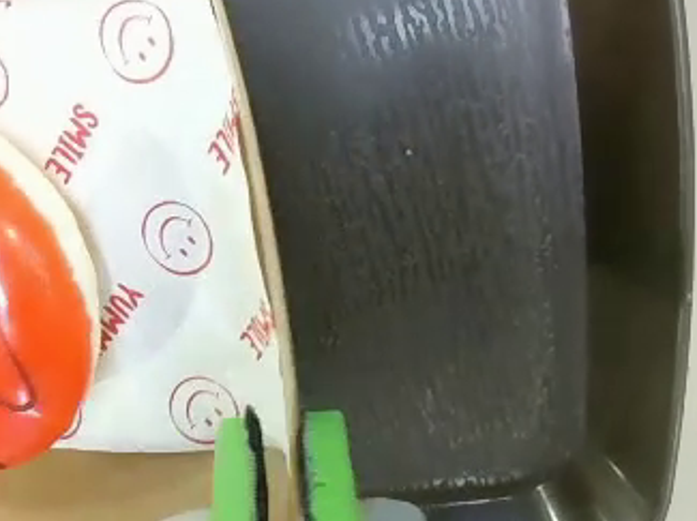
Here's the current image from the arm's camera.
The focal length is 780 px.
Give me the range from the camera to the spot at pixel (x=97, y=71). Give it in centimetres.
15.4

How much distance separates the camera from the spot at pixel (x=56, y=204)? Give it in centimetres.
15.2

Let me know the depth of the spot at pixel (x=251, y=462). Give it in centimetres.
13.7

